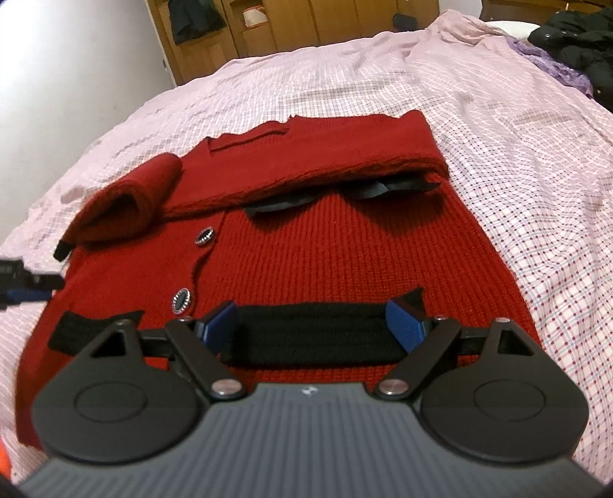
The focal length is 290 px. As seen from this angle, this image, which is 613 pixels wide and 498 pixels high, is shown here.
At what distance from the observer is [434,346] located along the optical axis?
0.075m

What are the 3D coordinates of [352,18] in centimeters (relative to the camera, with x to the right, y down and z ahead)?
(39.9, -235.3, 225.8)

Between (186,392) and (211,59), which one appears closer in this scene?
(186,392)

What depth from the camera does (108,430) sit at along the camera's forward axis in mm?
35

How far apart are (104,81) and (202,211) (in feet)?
10.383

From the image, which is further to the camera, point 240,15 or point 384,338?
point 240,15

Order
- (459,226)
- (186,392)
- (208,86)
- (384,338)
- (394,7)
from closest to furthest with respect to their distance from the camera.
(186,392) → (384,338) → (459,226) → (208,86) → (394,7)

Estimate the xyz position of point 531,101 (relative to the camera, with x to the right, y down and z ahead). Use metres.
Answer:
(0.321, -0.211, 0.288)

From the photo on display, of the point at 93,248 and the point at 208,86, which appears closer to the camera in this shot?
the point at 93,248

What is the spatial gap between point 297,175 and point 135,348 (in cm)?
20.6

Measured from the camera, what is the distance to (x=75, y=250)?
0.259 m

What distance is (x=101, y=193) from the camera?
0.797 ft

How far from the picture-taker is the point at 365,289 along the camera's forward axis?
0.569ft

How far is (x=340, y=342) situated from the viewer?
130 millimetres

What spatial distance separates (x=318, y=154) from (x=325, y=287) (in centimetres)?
15.0

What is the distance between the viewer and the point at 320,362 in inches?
4.93

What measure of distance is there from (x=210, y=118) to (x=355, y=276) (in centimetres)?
49.4

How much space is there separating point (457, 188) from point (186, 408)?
244 mm

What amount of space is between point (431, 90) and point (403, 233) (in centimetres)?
31.1

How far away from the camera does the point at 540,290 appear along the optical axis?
0.127 meters

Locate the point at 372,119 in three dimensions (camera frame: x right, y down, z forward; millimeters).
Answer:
(73, -155, 327)

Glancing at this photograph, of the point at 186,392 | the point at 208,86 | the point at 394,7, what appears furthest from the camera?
the point at 394,7

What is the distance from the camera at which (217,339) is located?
0.105 meters
